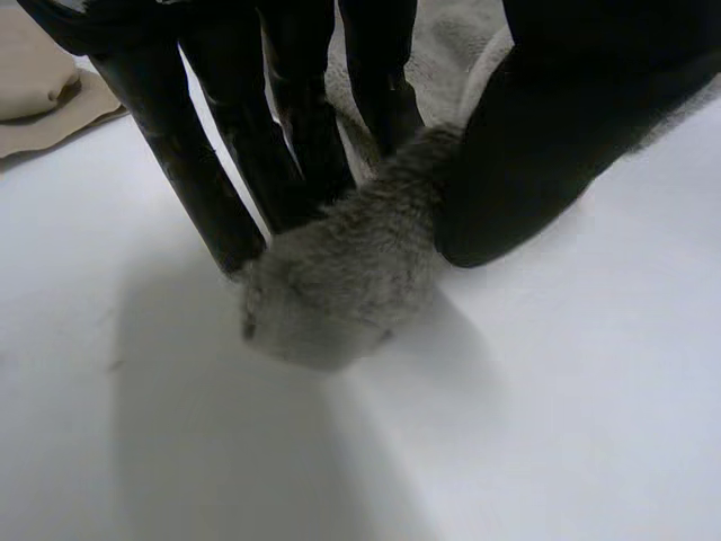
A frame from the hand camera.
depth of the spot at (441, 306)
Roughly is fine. approx. 14 cm
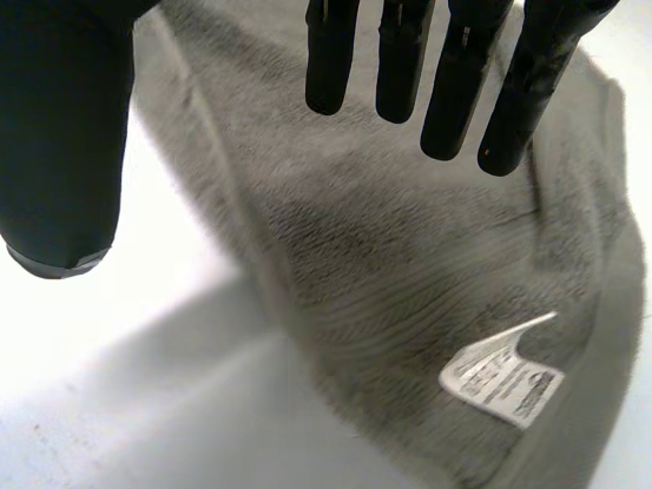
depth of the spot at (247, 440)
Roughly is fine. approx. 15 cm
